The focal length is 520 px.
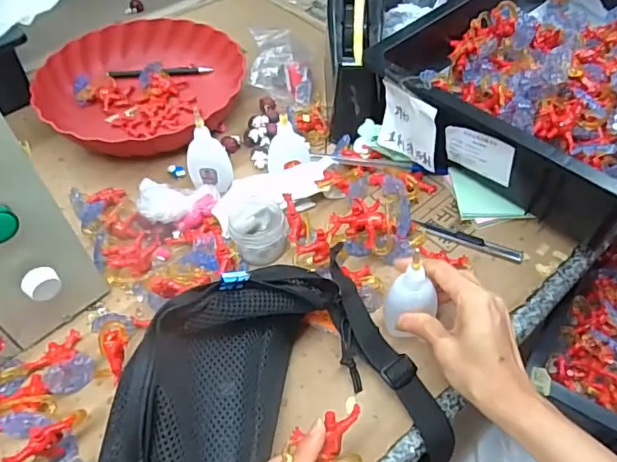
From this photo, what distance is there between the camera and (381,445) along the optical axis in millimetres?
405

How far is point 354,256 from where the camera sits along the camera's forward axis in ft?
1.708

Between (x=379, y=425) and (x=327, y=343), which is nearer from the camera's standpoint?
(x=379, y=425)

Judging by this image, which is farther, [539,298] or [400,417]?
[539,298]

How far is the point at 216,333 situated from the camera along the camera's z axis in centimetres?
38.2

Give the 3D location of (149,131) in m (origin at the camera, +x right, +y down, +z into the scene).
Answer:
(-0.192, -0.121, 0.655)

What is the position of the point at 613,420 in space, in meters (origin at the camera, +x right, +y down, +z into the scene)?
(0.279, 0.174, 0.460)

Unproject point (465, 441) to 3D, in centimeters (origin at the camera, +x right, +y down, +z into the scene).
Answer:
(18.9, 25.3, 61.3)

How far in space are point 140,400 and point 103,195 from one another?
30.9 centimetres

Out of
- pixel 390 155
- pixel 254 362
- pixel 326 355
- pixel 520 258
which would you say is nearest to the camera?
pixel 254 362

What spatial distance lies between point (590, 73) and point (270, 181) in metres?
0.354

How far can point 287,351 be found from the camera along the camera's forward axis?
439 millimetres

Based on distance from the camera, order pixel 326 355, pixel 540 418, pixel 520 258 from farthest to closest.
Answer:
pixel 520 258 → pixel 326 355 → pixel 540 418

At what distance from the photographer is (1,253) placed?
0.415 metres

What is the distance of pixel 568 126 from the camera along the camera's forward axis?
49.4 centimetres

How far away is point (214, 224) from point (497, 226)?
0.294 m

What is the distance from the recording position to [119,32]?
2.435ft

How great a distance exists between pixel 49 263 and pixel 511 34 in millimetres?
549

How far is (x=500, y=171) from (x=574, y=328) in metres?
0.212

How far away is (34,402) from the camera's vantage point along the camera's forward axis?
426mm

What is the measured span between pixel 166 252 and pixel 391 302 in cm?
23.9

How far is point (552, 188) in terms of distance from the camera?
47.5 centimetres

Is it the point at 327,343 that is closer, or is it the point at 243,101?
the point at 327,343
